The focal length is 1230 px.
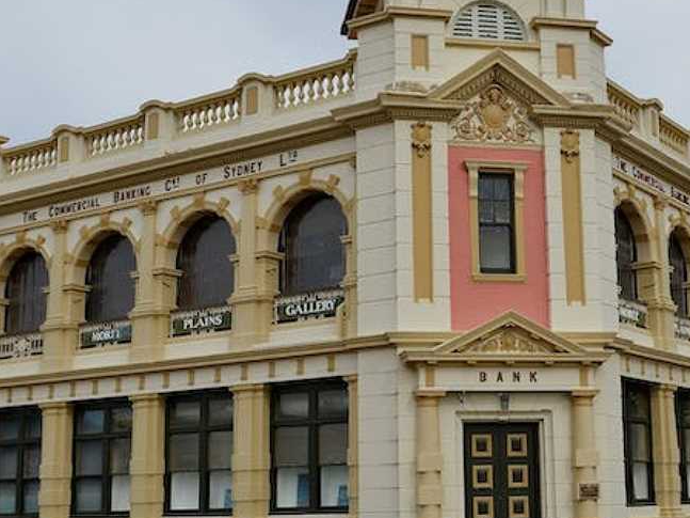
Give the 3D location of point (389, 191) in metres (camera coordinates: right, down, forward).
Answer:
(0.81, -1.22, 22.38)

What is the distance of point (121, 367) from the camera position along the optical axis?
2612 cm

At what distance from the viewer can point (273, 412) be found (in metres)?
24.3

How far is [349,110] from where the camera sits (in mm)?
22895

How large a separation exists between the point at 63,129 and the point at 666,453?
1522cm

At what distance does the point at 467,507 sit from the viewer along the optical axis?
21366 millimetres

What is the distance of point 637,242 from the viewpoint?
1038 inches

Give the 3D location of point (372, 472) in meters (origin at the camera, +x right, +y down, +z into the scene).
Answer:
(0.49, 3.75, 21.77)

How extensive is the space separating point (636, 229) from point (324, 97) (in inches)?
289

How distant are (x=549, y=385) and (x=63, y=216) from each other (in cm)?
1236

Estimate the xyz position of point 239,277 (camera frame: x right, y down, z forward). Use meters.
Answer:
(-2.12, 0.36, 24.88)

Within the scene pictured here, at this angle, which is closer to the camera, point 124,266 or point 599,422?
point 599,422

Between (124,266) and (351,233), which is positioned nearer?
(351,233)

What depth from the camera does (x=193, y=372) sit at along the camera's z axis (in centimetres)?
2515

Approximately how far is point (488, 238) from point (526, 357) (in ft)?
7.98

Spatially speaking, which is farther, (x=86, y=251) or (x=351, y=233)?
(x=86, y=251)

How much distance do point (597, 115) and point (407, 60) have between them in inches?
146

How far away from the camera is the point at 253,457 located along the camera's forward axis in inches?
940

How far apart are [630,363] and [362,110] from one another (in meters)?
7.33

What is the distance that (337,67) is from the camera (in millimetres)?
24286

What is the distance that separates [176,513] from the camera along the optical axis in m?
25.3
